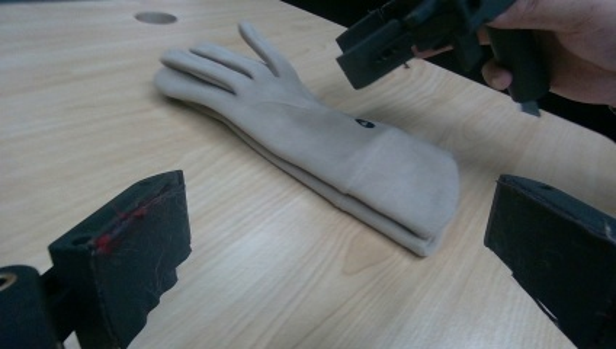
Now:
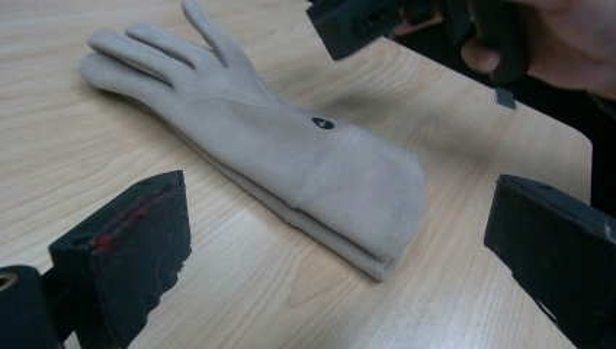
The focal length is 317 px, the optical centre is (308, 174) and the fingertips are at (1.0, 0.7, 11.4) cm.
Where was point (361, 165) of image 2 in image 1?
[400, 158]
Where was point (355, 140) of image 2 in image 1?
[394, 138]
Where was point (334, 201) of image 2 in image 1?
[379, 187]
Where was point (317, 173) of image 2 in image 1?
[363, 164]
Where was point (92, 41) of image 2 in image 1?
[163, 58]
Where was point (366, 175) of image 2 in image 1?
[406, 166]
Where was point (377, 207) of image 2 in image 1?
[417, 193]
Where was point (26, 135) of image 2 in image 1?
[115, 135]
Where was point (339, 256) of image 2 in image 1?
[384, 236]
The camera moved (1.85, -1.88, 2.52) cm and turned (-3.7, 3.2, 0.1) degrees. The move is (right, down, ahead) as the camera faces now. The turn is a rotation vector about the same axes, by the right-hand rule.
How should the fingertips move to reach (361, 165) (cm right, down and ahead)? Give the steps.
Same point in image 1: (400, 158)
Lens distortion: small
Corrected for the turn = (400, 158) rotated by (3.7, -3.2, -0.1) degrees = (381, 138)
Shift in y = 138 - 165 = -27 px
Pixels from centre = 138 - 174 = -36 px
Depth = (focal length * move down - pixels from centre * move ahead) / shift = (317 * (-1.88) - (-36) * 2.52) / (-27) = (-595.96 - (-90.72)) / (-27) = -505.24 / (-27) = 18.7 cm
Right of the camera = (x - centre x) * depth / focal length = (361 - 308) * 18.7 / 317 = 3.1 cm
Down from the camera = (y - centre y) * depth / focal length = (165 - 174) * 18.7 / 317 = -0.5 cm
From the fingertips = (right, down, depth) - fingertips = (3.1, -0.5, 18.7) - (1.0, 0.7, 11.4) = (2.1, -1.2, 7.3) cm
If I closed now, would that point be between the fingertips? no
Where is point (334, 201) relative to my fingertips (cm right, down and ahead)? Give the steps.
Same point in image 1: (379, 187)
Lens distortion: small
Corrected for the turn = (379, 187) rotated by (3.7, -3.2, -0.1) degrees = (361, 166)
Shift in y = 166 - 201 = -35 px
Pixels from centre = 166 - 174 = -8 px
Depth = (focal length * move down - pixels from centre * move ahead) / shift = (317 * (-1.88) - (-8) * 2.52) / (-35) = (-595.96 - (-20.16)) / (-35) = -575.8 / (-35) = 16.5 cm
Right of the camera = (x - centre x) * depth / focal length = (334 - 308) * 16.5 / 317 = 1.4 cm
Down from the camera = (y - centre y) * depth / focal length = (201 - 174) * 16.5 / 317 = 1.4 cm
From the fingertips = (right, down, depth) - fingertips = (1.4, 1.4, 16.5) - (1.0, 0.7, 11.4) = (0.4, 0.7, 5.1) cm
If I closed now, would that point be between the fingertips? no
